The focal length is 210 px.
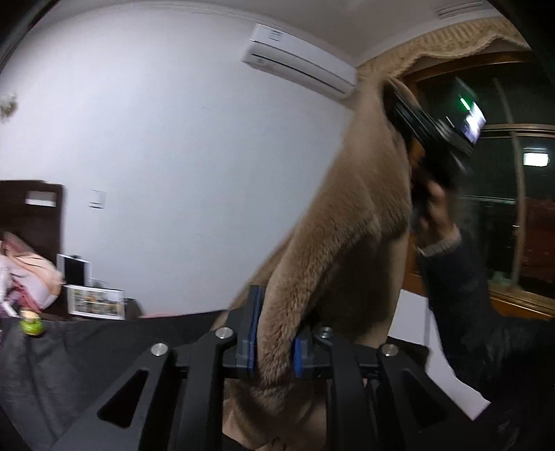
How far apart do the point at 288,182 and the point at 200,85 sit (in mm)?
824

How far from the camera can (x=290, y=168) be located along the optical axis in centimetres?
126.2

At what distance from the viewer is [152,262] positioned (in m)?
1.03

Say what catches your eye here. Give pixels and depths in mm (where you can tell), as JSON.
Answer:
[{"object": "dark sleeve", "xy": [461, 284]}, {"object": "small green toy", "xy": [32, 324]}, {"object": "dark window", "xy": [520, 207]}, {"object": "air conditioner", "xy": [298, 68], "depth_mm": 1089}]

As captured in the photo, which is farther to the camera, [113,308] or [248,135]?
[248,135]

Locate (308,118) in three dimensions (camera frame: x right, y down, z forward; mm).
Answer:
(231, -799, 1256)

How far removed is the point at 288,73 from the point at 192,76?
63.8cm

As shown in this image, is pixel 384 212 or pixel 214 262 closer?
pixel 384 212

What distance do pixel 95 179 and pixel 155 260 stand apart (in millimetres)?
590

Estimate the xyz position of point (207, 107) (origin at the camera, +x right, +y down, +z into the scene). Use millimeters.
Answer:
(-378, -750, 1018)

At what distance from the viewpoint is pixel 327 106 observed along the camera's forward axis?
1.29 metres

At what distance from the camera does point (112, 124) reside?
0.82 meters

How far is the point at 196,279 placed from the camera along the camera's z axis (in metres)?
1.14

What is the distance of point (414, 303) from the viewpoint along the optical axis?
1.04 m

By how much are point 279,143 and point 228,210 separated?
512mm

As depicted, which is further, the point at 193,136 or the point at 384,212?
the point at 193,136

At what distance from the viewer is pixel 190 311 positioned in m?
1.15

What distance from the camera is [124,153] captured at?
88.6 cm
